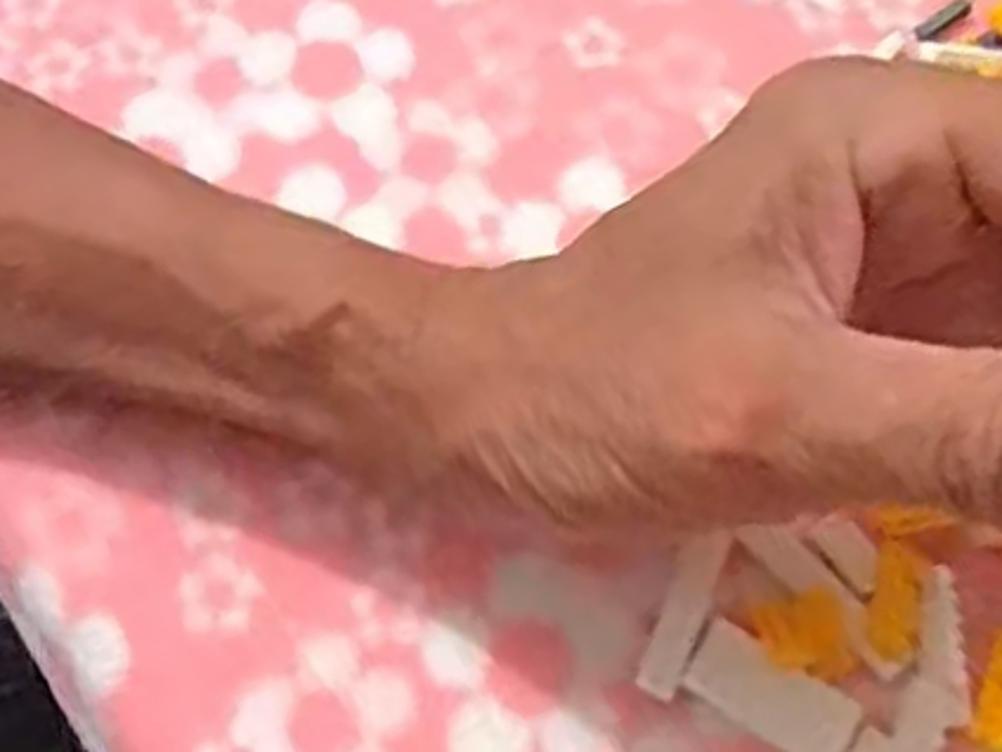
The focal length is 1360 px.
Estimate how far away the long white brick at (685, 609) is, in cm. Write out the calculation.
Edges: (715, 533), (653, 700)
Physical size ~ 3.5 cm
Size in pixels = sqrt((715 - 653)**2 + (700 - 533)**2) = 178 px
Depth = focal length * physical size / size in pixels = 1360 * 3.5 / 178 = 26.7 cm
